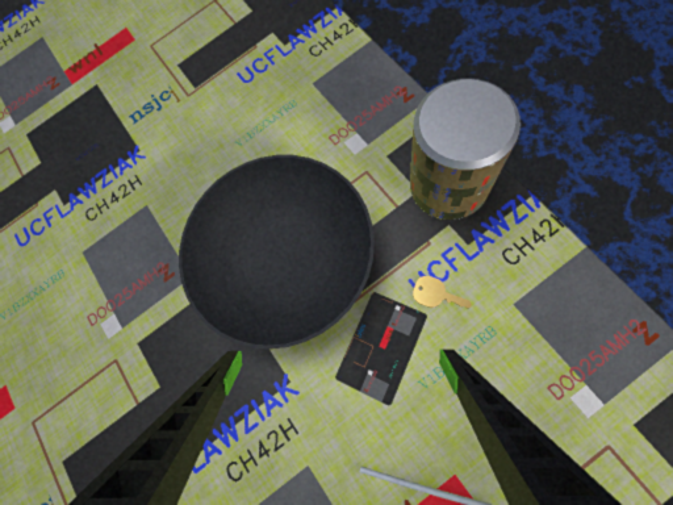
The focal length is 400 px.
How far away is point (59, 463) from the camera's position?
373 mm

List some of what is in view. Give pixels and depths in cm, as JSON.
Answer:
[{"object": "bowl", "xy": [276, 251], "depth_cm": 39.3}, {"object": "card", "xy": [381, 347], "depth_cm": 35.7}, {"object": "key", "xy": [435, 293], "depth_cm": 35.9}, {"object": "can", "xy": [460, 146], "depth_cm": 27.9}]

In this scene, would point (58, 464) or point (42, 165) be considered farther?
point (42, 165)

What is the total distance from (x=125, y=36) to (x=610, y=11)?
129.6 cm

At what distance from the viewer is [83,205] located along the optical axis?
0.446m

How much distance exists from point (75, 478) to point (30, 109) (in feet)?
1.407

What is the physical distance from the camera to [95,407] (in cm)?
38.3

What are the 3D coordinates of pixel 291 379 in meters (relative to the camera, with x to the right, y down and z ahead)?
(-0.041, 0.115, 0.362)

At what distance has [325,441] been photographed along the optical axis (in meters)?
0.344

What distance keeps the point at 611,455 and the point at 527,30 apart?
1223 mm

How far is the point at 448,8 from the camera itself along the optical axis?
1228 mm

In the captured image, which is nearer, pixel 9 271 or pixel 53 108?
pixel 9 271

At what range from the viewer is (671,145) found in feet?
3.333

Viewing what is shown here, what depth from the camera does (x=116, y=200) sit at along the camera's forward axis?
1.449ft

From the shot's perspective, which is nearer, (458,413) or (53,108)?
(458,413)

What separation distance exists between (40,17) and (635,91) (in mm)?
1314

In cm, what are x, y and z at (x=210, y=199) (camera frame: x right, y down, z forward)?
(-11.7, -5.0, 37.3)

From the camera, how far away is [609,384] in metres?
0.323
